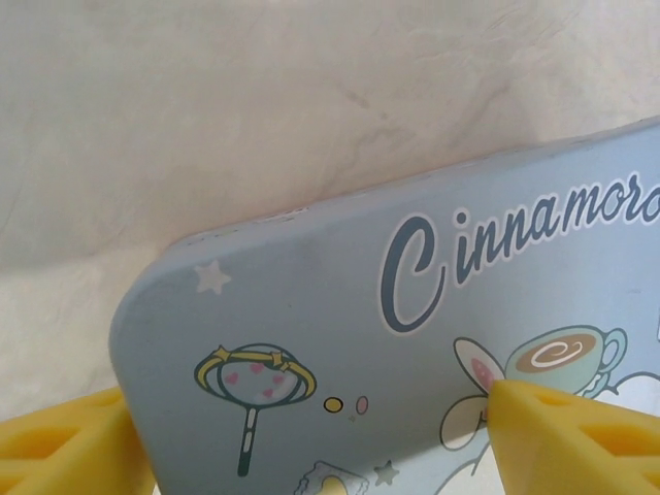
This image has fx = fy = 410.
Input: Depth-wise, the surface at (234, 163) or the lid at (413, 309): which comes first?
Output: the lid at (413, 309)
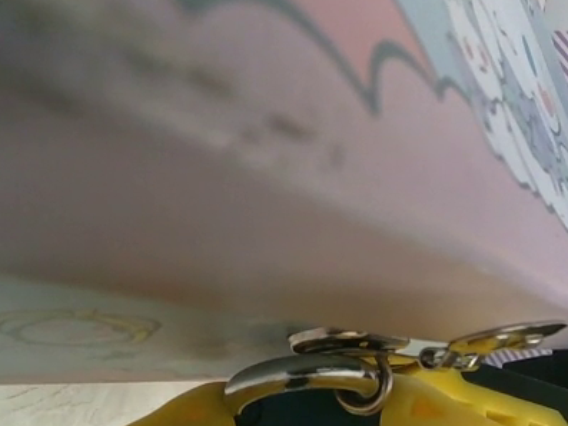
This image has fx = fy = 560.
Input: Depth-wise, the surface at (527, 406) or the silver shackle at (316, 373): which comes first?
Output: the silver shackle at (316, 373)
